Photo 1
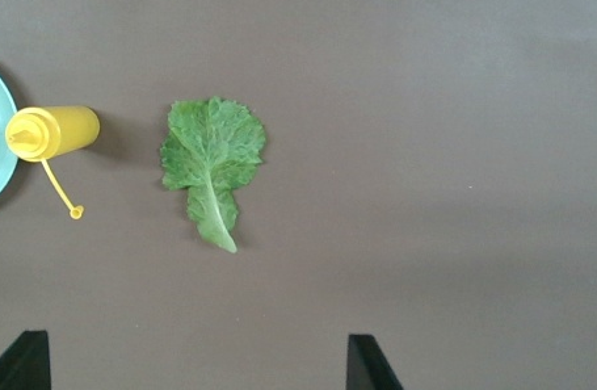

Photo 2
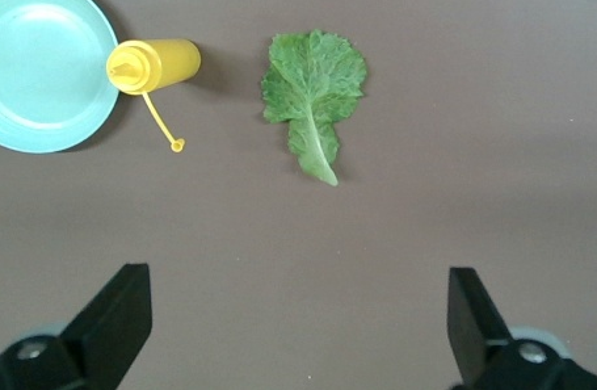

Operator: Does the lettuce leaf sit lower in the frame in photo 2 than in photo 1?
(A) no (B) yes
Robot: A
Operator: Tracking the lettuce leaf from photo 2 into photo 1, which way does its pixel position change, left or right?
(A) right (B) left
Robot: B
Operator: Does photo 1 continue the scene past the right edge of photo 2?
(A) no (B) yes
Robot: B
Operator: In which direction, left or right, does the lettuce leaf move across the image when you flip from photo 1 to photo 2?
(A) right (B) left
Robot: A
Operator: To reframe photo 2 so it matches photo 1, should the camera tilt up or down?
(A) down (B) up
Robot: B
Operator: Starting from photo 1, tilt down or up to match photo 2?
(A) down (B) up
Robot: A
